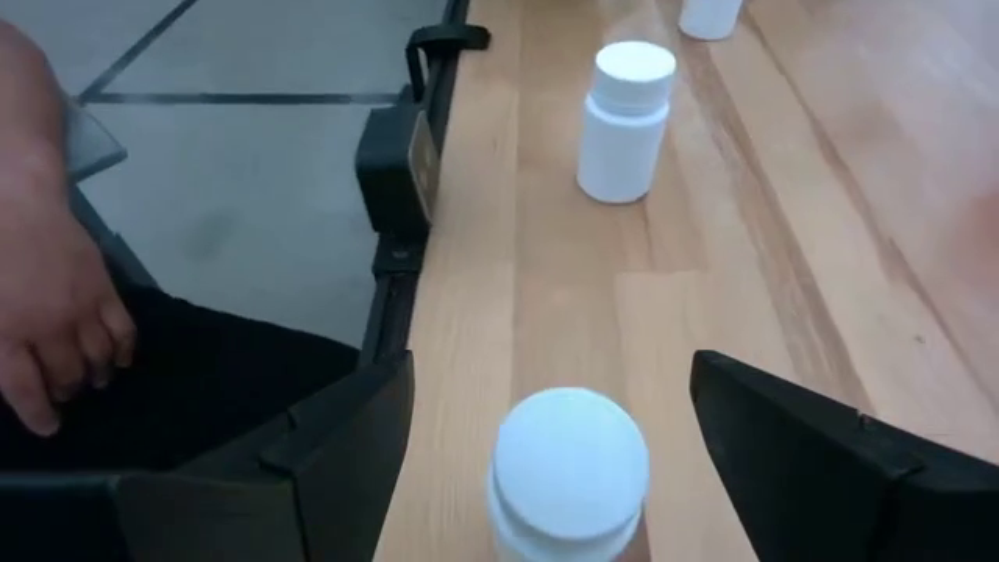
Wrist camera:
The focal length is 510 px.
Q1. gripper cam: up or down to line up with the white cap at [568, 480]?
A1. Down

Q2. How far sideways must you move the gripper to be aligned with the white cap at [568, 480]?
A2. 0.5 centimeters to the right

